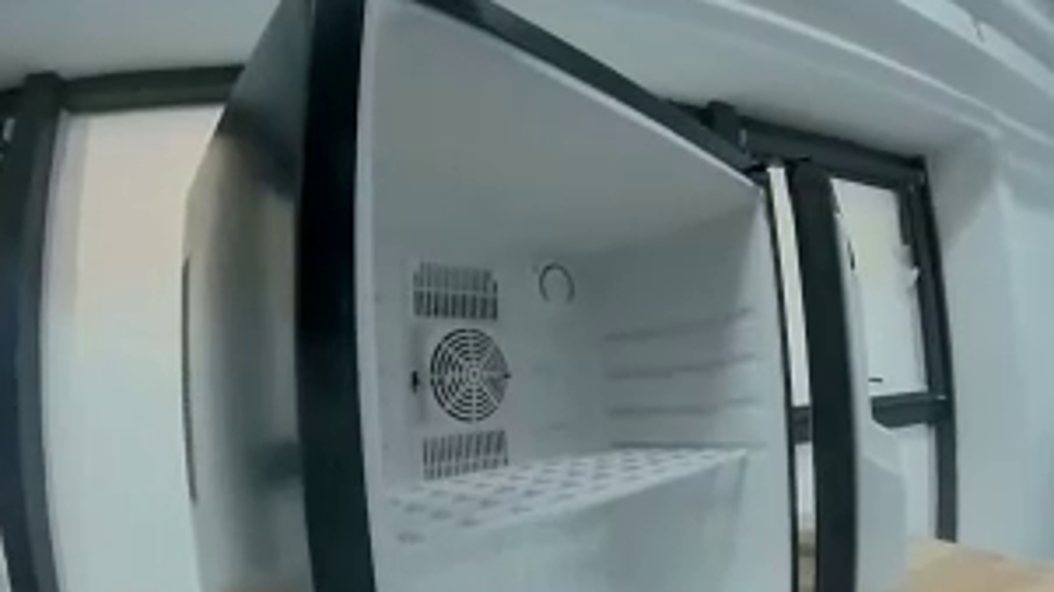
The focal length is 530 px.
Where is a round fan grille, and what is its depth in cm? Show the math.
Location: (470, 376)
Opposite edges: (469, 331), (469, 422)
Apparent size = 422 − 331 = 91 px
Actual size ≈ 7.8 cm
Depth = focal length × actual size ÷ apparent size = 530 × 7.8 ÷ 91 = 45.4 cm
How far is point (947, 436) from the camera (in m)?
1.60
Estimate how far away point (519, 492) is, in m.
0.34
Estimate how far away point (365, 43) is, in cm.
18.1
